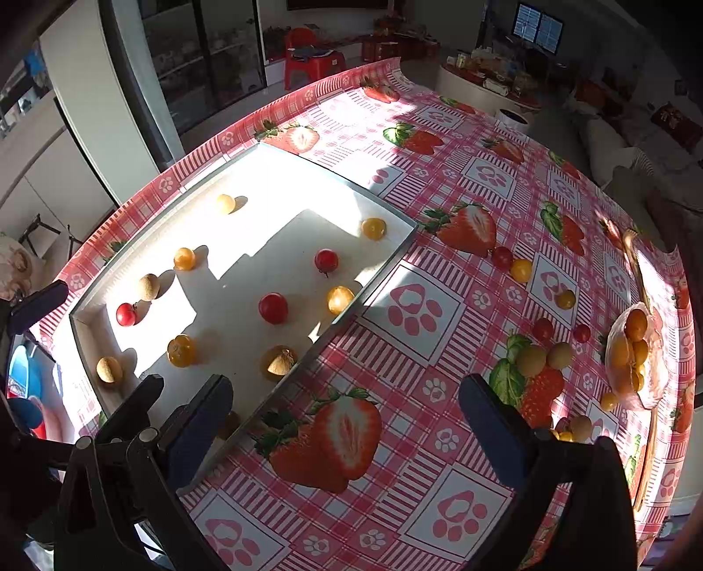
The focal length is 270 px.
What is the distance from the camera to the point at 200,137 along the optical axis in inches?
50.16

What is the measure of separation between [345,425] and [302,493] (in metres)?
0.06

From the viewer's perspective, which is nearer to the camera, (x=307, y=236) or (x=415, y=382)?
(x=415, y=382)

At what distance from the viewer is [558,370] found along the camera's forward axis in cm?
19.0

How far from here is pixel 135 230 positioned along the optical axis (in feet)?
0.74

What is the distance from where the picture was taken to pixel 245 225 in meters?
0.24

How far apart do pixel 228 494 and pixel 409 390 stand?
15.8cm

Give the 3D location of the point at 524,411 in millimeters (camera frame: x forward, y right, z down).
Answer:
(176, 151, 93)

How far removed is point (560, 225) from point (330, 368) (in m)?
0.35

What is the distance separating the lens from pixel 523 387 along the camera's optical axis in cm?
18.5

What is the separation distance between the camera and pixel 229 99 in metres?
1.38

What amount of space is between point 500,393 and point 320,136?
14.68 inches

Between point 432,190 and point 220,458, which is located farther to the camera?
point 432,190

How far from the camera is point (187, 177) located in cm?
25.1

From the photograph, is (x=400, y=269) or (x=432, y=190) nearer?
(x=400, y=269)

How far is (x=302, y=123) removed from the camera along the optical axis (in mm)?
327

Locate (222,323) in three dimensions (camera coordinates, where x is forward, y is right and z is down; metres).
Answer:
(0.203, -0.099, 0.019)

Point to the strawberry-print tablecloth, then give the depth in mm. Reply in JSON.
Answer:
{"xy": [440, 510], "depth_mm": 145}
